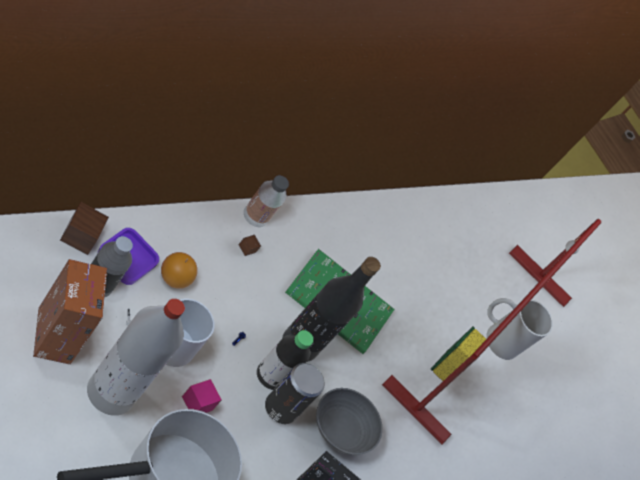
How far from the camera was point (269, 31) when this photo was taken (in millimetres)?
3112

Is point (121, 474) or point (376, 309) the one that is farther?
point (376, 309)

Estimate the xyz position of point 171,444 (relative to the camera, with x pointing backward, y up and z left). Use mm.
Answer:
(-2813, -353, 256)

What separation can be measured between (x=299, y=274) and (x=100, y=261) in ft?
1.46

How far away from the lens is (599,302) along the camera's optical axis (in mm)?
3450

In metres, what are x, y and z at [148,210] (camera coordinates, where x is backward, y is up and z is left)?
(-3.058, 0.055, 0.321)

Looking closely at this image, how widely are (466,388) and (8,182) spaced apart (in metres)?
1.00

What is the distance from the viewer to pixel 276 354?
2905mm

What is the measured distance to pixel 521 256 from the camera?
11.165 feet

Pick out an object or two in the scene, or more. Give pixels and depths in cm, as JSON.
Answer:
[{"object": "bottle", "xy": [266, 201], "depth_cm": 308.6}]

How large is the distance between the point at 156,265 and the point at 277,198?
26.9 centimetres

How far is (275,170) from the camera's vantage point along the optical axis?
363.2 cm

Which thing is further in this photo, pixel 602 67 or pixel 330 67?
pixel 602 67

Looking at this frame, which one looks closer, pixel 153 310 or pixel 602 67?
pixel 153 310

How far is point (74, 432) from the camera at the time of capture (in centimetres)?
274.8

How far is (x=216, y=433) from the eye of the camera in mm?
2790

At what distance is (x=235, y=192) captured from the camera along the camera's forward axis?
366.3 centimetres

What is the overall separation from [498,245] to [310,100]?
19.51 inches
